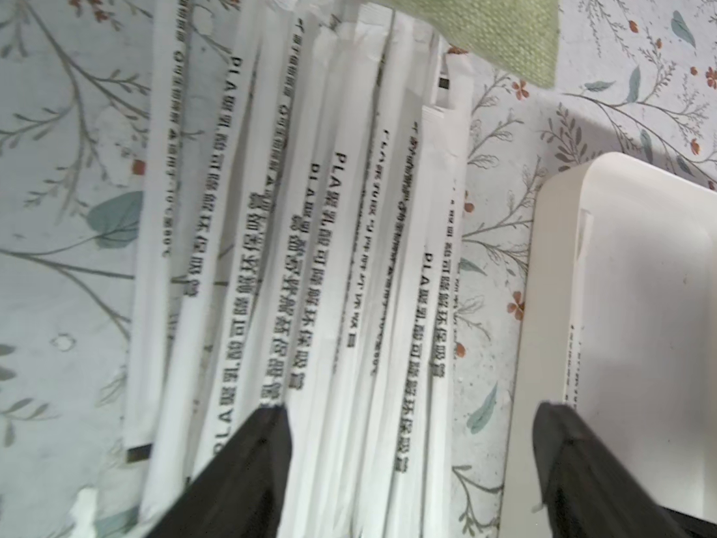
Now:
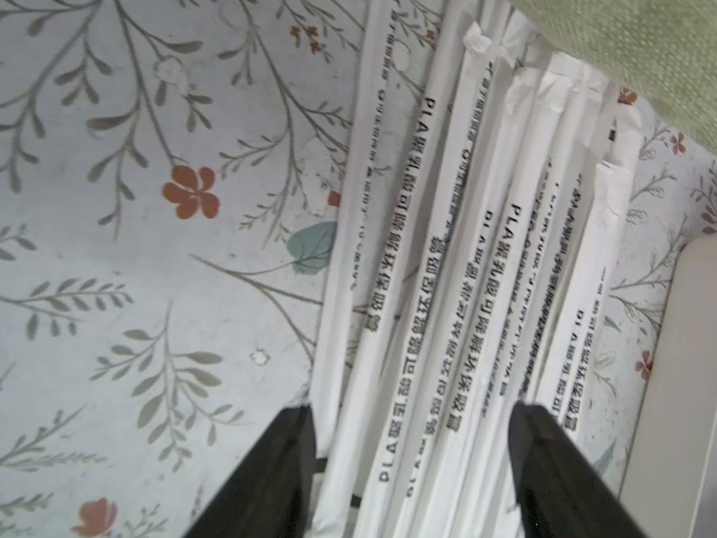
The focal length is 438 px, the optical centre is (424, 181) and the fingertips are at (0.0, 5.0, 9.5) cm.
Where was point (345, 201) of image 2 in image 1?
[150, 168]
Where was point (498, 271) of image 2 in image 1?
[328, 220]
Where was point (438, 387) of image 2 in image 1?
[275, 347]
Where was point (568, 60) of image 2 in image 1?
[379, 10]
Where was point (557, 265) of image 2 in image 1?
[401, 213]
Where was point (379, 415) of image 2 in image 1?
[208, 385]
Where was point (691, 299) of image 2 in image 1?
[549, 233]
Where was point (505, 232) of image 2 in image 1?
[331, 180]
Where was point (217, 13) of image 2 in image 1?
out of view
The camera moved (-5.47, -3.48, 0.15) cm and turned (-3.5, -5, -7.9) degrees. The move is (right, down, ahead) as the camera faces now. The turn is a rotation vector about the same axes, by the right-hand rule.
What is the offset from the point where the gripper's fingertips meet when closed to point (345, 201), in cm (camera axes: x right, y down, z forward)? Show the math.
In image 1: (150, 168)
Lens distortion: small
Corrected for the turn = (150, 168) rotated by (3.5, 5, 7.9) degrees = (205, 109)
Disparity in x = 205 - 345 = -140 px
Pixels from centre = 205 - 424 = -219 px
Depth = (focal length * move right - pixels from centre * move ahead) / disparity = (438 * (-5.47) - (-219) * 0.15) / (-140) = (-2395.86 - (-32.85)) / (-140) = -2363.01 / (-140) = 16.9 cm
Right of the camera = (x - centre x) * depth / focal length = (345 - 424) * 16.9 / 438 = -3.0 cm
Down from the camera = (y - centre y) * depth / focal length = (201 - 181) * 16.9 / 438 = 0.8 cm
Offset = (right, down, depth) - fingertips = (-3.0, 0.8, 16.9) - (0.0, 5.0, 9.5) = (-3.0, -4.2, 7.4) cm
Would closing now pinch that exact spot? no
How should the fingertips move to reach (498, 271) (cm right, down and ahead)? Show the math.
In image 1: (328, 220)
Lens distortion: small
Corrected for the turn = (328, 220) rotated by (3.5, 5, 7.9) degrees = (365, 182)
Disparity in x = 365 - 498 = -133 px
Pixels from centre = 365 - 424 = -59 px
Depth = (focal length * move right - pixels from centre * move ahead) / disparity = (438 * (-5.47) - (-59) * 0.15) / (-133) = (-2395.86 - (-8.85)) / (-133) = -2387.01 / (-133) = 17.9 cm
Right of the camera ≈ 3.1 cm
Down from the camera ≈ 3.5 cm
Offset = (right, down, depth) - fingertips = (3.1, 3.5, 17.9) - (0.0, 5.0, 9.5) = (3.1, -1.5, 8.4) cm
Would closing now pinch that exact spot? no
